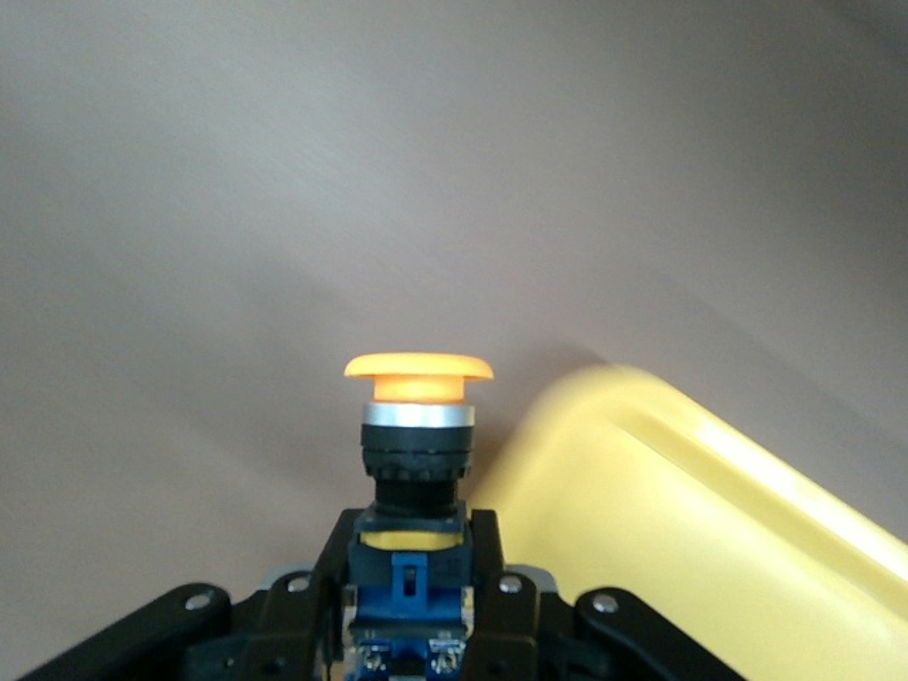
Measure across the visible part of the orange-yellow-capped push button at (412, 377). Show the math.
Physical size ≈ 3.2 cm
Opposite edges: (345, 374), (468, 380)
Size in pixels = √((468 - 345)² + (380 - 374)²) = 123 px
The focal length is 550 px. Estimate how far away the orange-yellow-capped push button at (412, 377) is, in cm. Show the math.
Depth = focal length · physical size / size in pixels = 550 · 3.2 / 123 = 14.3 cm
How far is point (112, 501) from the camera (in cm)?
23.7
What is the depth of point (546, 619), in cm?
11.3
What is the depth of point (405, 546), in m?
0.12
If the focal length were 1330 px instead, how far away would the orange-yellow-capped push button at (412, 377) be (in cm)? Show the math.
Depth = focal length · physical size / size in pixels = 1330 · 3.2 / 123 = 34.6 cm
